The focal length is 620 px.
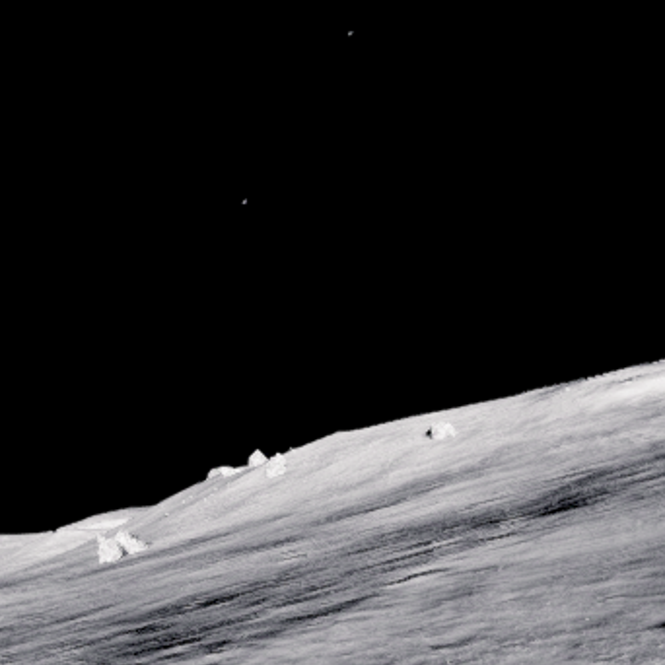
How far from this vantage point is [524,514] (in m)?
27.5

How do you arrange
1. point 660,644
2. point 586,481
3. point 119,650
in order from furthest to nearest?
1. point 586,481
2. point 119,650
3. point 660,644

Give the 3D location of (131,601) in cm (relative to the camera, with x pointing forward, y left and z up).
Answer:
(3123, 1092, -1473)

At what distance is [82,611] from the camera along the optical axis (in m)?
32.3

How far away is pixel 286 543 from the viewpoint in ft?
133

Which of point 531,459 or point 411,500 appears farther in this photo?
point 531,459

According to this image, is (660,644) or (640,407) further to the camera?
(640,407)

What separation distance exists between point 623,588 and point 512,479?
33.3 metres

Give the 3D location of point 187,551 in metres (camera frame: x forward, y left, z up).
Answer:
(55.57, 13.82, -20.91)

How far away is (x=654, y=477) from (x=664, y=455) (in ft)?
31.4

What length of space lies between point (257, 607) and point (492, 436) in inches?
2392

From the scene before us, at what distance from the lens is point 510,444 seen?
69.9m

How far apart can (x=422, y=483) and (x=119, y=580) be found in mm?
28857

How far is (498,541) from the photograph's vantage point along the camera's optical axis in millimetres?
22024

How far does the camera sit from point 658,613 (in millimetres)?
10924

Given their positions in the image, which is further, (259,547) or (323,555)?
(259,547)

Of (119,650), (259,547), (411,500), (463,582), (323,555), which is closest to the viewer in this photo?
(463,582)

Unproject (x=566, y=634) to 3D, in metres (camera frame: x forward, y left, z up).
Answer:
(10.81, -3.77, -5.12)

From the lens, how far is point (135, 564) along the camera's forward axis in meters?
55.4

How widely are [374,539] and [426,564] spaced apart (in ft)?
38.4

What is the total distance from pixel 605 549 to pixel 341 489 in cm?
5669

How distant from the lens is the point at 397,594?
17226mm

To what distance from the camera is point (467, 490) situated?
44.7 m
